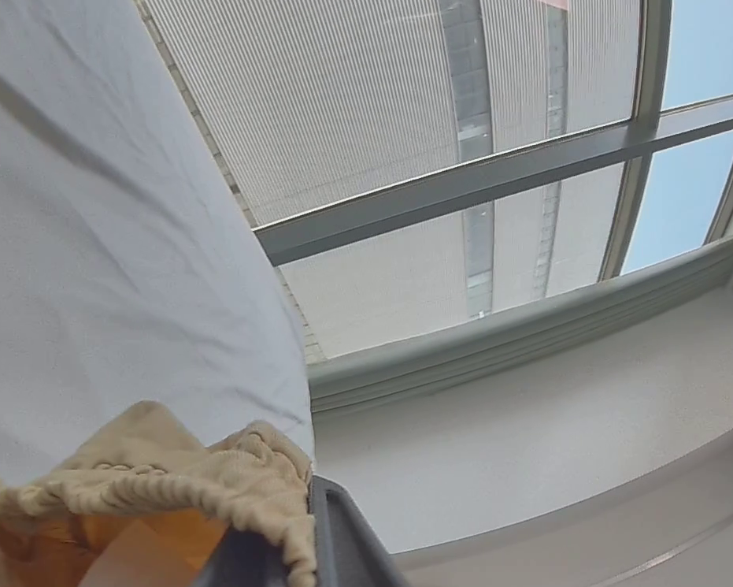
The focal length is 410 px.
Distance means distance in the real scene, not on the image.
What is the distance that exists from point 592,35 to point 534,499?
1936 mm

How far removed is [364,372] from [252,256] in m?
0.926

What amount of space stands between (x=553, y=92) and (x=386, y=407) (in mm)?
1663

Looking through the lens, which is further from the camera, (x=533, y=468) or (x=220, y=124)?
(x=533, y=468)

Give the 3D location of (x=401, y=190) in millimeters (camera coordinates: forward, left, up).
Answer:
(1500, -137, 381)

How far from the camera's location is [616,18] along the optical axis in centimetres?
118.6

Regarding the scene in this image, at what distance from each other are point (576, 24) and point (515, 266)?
101.2cm

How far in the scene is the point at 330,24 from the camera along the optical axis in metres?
1.031

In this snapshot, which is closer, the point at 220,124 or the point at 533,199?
the point at 220,124

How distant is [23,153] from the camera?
1.098ft

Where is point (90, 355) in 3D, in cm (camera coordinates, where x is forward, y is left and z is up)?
(39.3, 30.7, -7.5)

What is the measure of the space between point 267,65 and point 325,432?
1.784 metres

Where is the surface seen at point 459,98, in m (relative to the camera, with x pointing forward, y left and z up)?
(1.304, -0.332, 0.650)

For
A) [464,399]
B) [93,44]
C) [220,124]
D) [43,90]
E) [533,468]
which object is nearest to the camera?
[43,90]

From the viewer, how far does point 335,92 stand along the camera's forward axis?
1191 millimetres

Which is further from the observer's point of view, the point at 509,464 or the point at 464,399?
the point at 464,399

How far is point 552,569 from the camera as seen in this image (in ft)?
6.929

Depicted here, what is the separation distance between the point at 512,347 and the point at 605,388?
58.5cm

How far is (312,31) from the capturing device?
1.032 meters

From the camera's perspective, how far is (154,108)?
0.737 metres

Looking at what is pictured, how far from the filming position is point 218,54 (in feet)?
3.292

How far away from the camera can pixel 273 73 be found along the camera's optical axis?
1.093 metres

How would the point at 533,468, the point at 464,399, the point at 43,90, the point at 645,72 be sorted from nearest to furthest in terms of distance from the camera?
1. the point at 43,90
2. the point at 645,72
3. the point at 533,468
4. the point at 464,399
